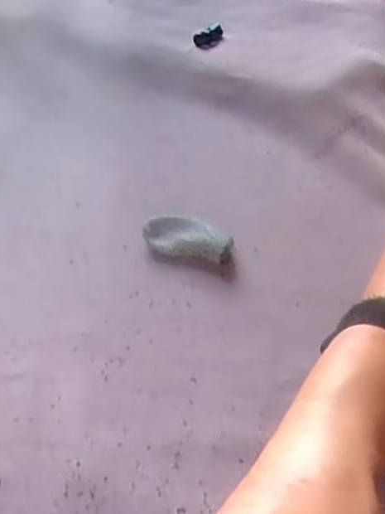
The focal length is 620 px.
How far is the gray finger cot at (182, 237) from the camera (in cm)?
39.2
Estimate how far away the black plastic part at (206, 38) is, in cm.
52.1
